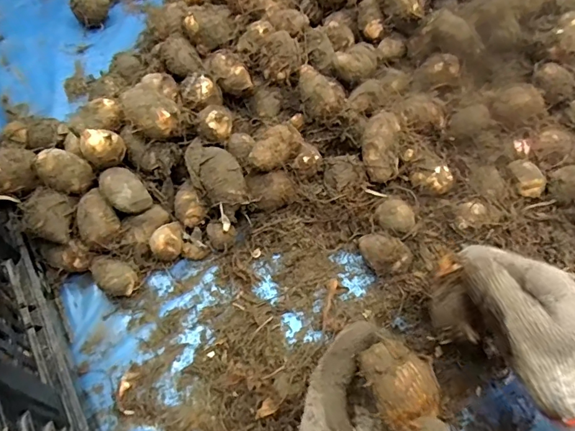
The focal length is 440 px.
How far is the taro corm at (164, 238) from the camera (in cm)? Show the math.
Edges: (167, 223), (167, 261)
Actual size ≈ 3.5 cm
Apparent size = 261 − 223 = 38 px
Distance from the camera = focal length × actual size ÷ apparent size = 440 × 3.5 ÷ 38 = 40.5 cm
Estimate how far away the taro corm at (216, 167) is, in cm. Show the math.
Edges: (188, 146), (246, 203)
Actual size ≈ 7.6 cm
Apparent size = √((246 − 188)² + (203 − 146)²) = 81 px
Distance from the camera = focal length × actual size ÷ apparent size = 440 × 7.6 ÷ 81 = 41.3 cm
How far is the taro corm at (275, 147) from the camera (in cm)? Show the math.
Edges: (252, 167), (296, 128)
Actual size ≈ 5.5 cm
Apparent size = √((296 − 252)² + (167 − 128)²) = 59 px
Distance from the camera = focal length × actual size ÷ apparent size = 440 × 5.5 ÷ 59 = 41.0 cm
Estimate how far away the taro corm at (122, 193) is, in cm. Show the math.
Edges: (108, 168), (140, 212)
Actual size ≈ 5.0 cm
Apparent size = √((140 − 108)² + (212 − 168)²) = 54 px
Distance from the camera = focal length × actual size ÷ apparent size = 440 × 5.0 ÷ 54 = 40.7 cm
